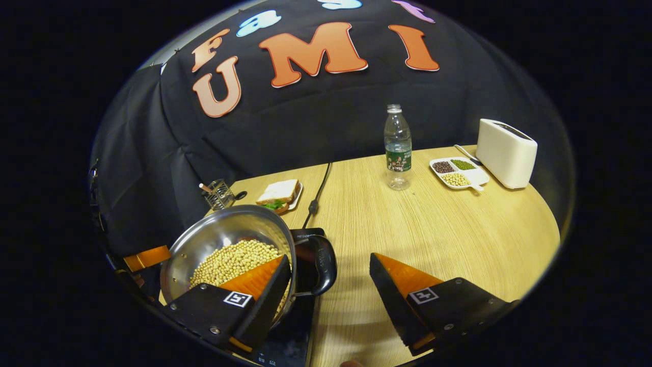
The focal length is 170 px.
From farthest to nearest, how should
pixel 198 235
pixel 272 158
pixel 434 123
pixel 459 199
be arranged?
pixel 272 158
pixel 434 123
pixel 459 199
pixel 198 235

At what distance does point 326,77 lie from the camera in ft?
1.416

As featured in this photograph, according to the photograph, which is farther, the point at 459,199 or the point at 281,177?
the point at 281,177

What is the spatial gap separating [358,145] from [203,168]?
76.8 centimetres

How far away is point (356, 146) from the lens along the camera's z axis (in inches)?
23.22

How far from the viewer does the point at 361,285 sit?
0.200 meters

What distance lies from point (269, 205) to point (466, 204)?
0.457 metres

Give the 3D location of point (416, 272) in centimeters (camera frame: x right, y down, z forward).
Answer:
(6.9, 7.4, 9.6)

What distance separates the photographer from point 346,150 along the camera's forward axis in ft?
1.985

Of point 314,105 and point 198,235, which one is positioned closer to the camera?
point 198,235

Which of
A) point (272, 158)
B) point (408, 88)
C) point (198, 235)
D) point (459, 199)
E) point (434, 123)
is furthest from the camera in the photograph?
point (272, 158)

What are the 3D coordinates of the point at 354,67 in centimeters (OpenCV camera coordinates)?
(9.1, -45.9, 39.7)

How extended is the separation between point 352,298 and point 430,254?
0.146 meters

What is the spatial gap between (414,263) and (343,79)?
60.0 cm

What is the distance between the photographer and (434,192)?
12.69 inches

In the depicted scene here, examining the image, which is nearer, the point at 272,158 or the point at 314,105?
the point at 314,105

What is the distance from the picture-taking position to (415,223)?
0.898ft

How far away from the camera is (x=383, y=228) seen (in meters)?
0.287

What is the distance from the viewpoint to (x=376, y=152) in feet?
1.958

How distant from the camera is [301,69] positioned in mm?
412

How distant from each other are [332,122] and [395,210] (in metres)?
0.406

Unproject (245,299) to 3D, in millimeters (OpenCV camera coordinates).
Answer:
(-47, 73, 63)

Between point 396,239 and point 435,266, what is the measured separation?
0.092 m
